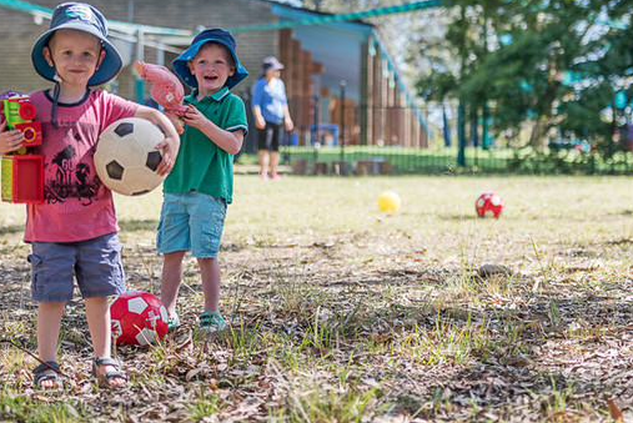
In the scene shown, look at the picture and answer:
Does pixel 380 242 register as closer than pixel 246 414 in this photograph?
No

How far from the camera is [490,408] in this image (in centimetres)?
323

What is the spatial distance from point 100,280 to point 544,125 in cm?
1585

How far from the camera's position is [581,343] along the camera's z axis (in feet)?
13.5

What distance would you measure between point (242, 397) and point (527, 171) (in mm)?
16106

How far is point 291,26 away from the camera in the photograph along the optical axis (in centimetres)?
2600

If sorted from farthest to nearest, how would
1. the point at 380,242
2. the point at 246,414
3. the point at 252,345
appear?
1. the point at 380,242
2. the point at 252,345
3. the point at 246,414

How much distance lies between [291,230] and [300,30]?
23660 millimetres

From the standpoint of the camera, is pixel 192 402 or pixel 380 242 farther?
pixel 380 242

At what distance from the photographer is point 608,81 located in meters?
18.0

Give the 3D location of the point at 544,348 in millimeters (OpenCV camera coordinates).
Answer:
(866, 521, 4020)

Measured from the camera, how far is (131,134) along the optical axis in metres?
3.50

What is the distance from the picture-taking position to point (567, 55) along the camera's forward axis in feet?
59.3

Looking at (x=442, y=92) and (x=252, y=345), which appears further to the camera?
(x=442, y=92)

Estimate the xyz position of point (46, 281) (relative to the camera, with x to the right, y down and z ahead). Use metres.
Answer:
(-0.93, 0.24, 3.45)

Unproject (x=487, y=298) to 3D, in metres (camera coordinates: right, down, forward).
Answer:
(0.82, 0.42, 5.05)

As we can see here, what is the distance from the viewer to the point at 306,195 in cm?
1246

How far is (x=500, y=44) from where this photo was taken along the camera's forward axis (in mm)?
19821

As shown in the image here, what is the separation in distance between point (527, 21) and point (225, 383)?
60.7 ft

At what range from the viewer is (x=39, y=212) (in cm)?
346

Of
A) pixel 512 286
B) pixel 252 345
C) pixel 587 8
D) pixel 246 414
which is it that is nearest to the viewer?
pixel 246 414

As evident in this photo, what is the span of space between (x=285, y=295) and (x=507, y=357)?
141 centimetres

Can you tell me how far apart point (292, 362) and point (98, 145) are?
1039 mm
